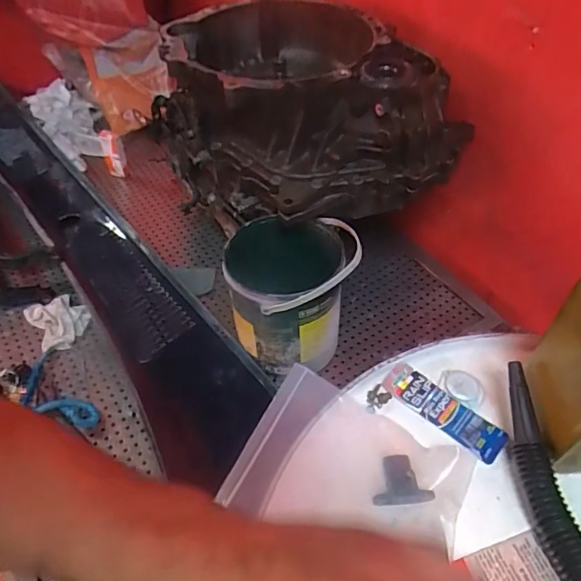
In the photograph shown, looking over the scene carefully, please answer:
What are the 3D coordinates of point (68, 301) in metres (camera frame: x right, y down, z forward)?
(-0.408, 0.020, 0.919)

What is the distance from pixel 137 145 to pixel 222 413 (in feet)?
2.931

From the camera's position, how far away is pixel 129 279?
3.087ft

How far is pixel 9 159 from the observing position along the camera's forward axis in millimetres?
1278

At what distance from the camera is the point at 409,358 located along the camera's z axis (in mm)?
551

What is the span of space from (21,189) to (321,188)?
775mm

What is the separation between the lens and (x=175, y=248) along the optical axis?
1.072 metres

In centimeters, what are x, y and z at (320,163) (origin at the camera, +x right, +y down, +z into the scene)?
(4.5, -18.9, 74.7)

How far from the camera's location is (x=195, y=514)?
231 millimetres

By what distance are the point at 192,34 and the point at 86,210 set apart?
1.413ft

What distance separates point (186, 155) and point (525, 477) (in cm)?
82.6

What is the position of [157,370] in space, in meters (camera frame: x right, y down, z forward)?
(-0.210, 0.126, 0.790)

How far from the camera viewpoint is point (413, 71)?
80.7 centimetres

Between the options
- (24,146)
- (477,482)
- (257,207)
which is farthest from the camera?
(24,146)

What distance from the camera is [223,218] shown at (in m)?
1.037

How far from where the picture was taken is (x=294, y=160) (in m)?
0.760

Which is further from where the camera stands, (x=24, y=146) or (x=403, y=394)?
(x=24, y=146)

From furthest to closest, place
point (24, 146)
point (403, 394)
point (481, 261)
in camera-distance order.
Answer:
point (24, 146) → point (481, 261) → point (403, 394)

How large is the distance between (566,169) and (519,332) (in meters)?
0.467

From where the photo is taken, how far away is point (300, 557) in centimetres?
20.3

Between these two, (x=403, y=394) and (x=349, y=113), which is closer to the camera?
(x=403, y=394)

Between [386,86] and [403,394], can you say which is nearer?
[403,394]

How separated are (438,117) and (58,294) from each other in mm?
738
